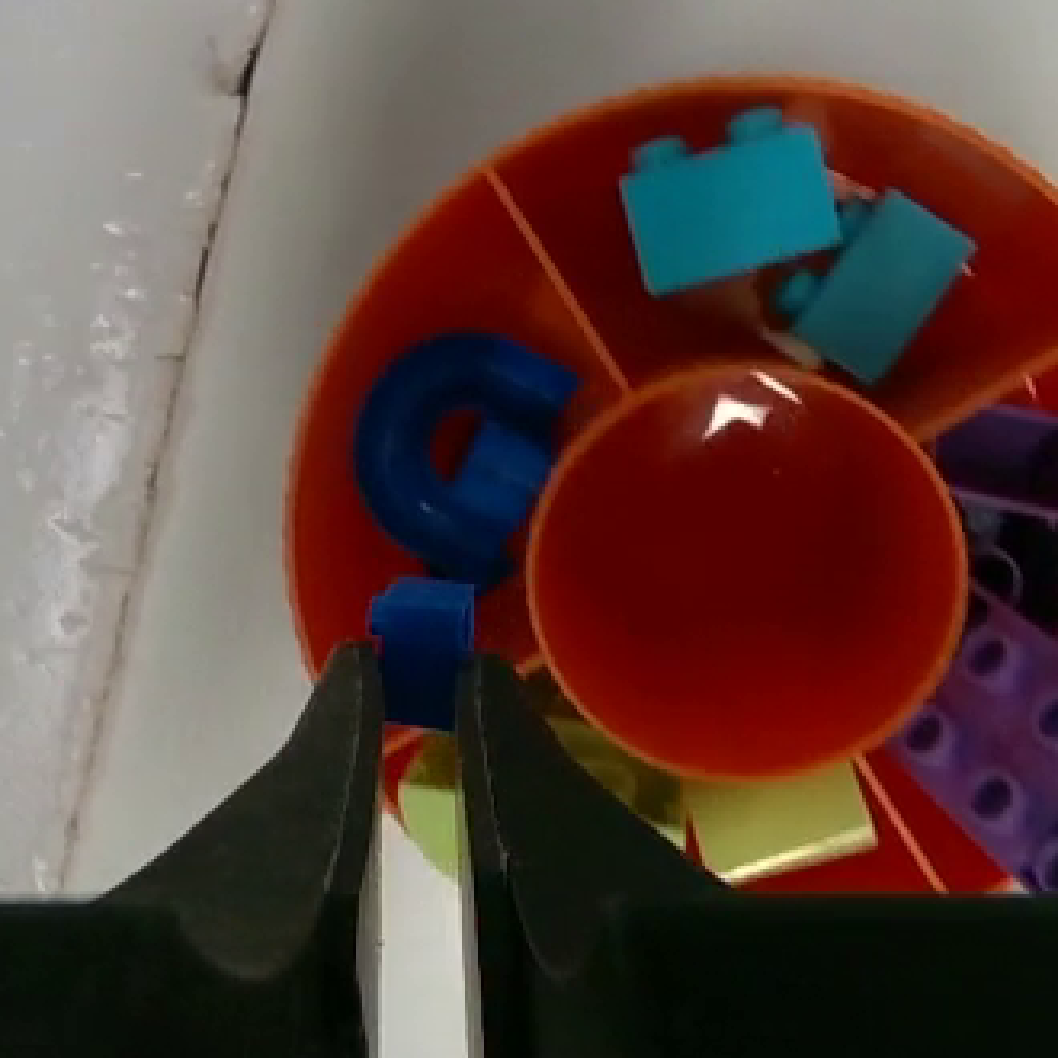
(1) Where would the round cup land, top or bottom, once the image is given a quarter-turn counterclockwise?
Solution: top
(2) Which of the small blue lego at (424, 623) or the round cup does not have the other one to its left, from the camera's view?
Solution: the small blue lego
